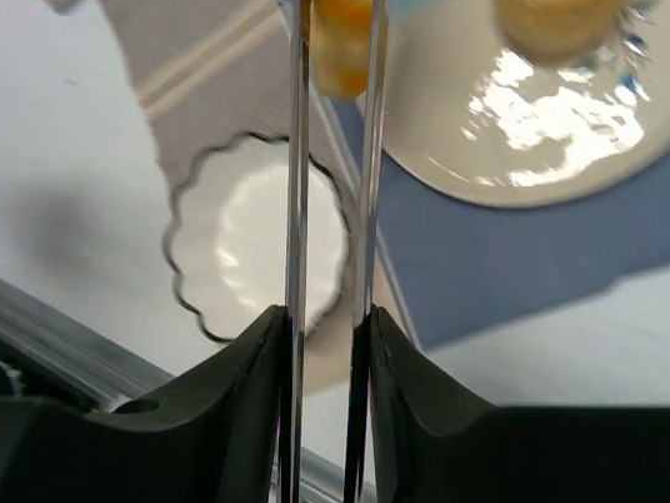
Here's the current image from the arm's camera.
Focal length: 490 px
**Next: the spot at (419, 58) or the spot at (628, 40), which is closer to the camera?**
The spot at (628, 40)

**Say whether the spot at (265, 203) sits closer to the lens than the spot at (63, 426) does. (Y/N)**
N

**Which of the spot at (119, 237) and the spot at (554, 168) is at the front, depth-wise?**
The spot at (554, 168)

**6 in — is the spot at (325, 282) closer than that to the camera? (Y/N)**
N

**Calculate the distance from the spot at (325, 282) to the spot at (628, 40). Give it in inches.**
8.7 in

**need distance the spot at (119, 237) to the spot at (419, 58)
Give it in inches.**
11.4 in

**How far are the spot at (554, 168) and the spot at (63, 426) from each other? Give it in inches.**
10.9 in

